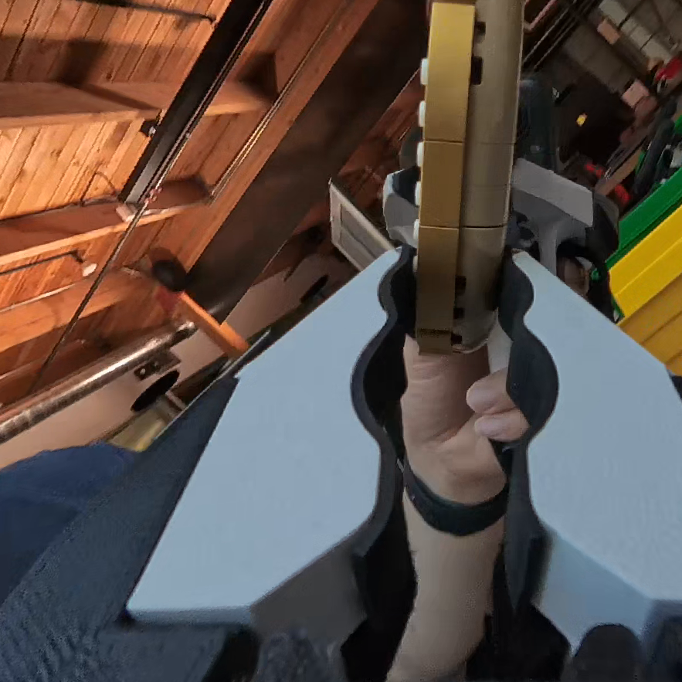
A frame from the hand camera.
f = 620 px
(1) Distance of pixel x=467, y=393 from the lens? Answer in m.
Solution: 0.25
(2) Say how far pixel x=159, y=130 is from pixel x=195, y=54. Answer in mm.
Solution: 742
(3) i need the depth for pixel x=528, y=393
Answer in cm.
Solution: 10
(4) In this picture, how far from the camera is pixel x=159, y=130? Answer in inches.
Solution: 182
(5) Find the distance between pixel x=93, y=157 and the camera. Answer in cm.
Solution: 501
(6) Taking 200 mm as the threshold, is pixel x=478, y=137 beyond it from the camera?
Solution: no
